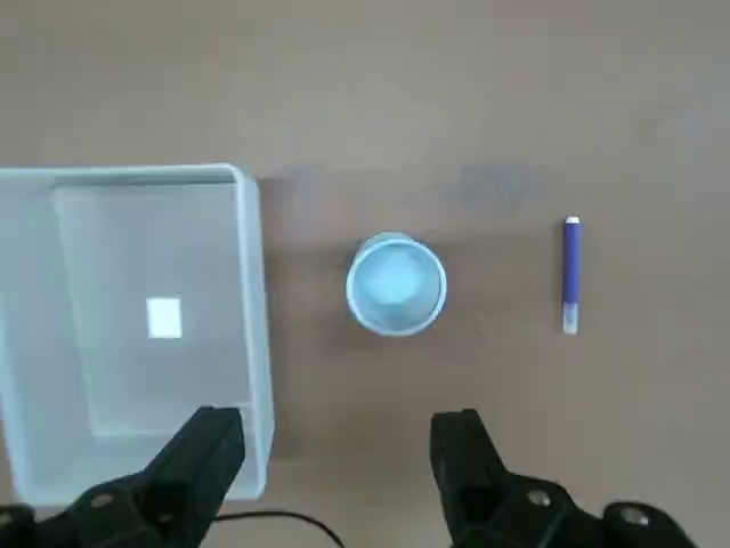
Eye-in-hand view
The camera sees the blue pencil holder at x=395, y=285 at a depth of 0.492 metres.
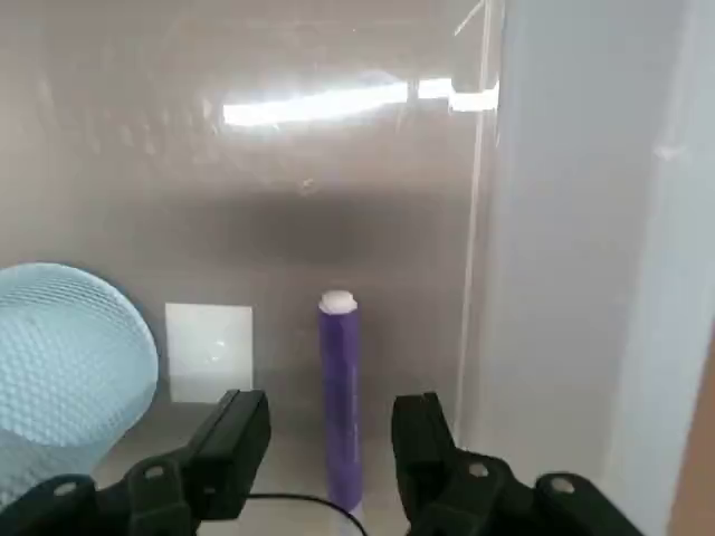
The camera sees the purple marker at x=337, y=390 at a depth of 0.183 metres.
